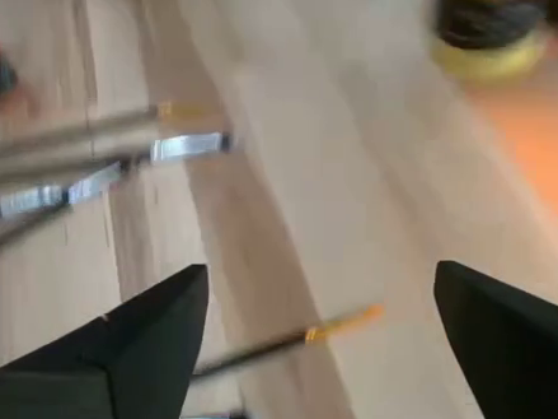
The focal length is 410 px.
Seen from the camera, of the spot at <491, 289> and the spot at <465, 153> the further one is the spot at <465, 153>.
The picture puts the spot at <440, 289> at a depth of 0.103 m.
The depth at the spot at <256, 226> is 0.219 m.
